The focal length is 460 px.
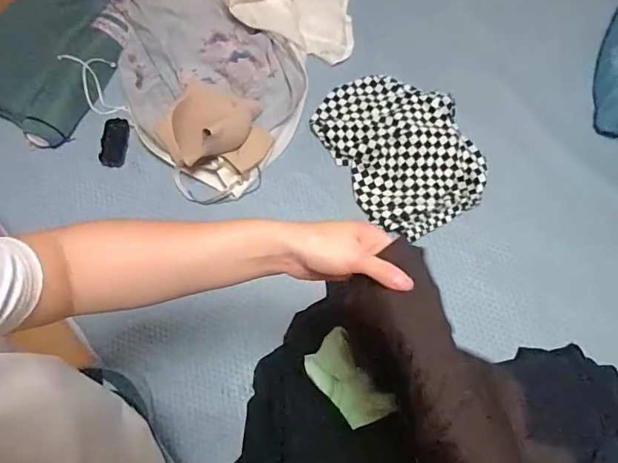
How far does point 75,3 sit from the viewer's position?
1.073 m

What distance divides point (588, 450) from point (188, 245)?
0.790m

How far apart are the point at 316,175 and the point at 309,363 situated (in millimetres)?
401

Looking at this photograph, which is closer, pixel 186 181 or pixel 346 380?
pixel 346 380

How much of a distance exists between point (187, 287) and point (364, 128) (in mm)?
704

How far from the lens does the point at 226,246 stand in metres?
0.397

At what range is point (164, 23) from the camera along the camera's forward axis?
1.032 m

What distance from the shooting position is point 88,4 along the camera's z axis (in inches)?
42.53

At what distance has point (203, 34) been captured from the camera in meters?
1.024

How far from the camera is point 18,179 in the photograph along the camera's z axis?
976 millimetres

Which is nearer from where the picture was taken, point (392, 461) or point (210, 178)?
point (392, 461)

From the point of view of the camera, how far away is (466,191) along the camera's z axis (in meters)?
1.007

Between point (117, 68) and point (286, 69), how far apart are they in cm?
38.5

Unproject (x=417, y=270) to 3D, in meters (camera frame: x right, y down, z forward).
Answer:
(0.202, 0.074, 0.864)

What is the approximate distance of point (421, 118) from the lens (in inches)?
39.52

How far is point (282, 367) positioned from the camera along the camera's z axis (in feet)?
2.880

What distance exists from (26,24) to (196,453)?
1.033 meters

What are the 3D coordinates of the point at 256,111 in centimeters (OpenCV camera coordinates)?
(-11.7, -26.5, 99.8)

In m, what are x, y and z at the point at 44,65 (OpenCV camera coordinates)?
(-0.608, -0.382, 1.018)

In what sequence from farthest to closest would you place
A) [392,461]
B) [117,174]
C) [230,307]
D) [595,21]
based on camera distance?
[595,21], [117,174], [230,307], [392,461]

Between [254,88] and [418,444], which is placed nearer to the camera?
[418,444]

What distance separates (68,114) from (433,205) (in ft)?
2.715

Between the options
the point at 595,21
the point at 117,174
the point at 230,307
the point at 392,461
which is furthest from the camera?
the point at 595,21
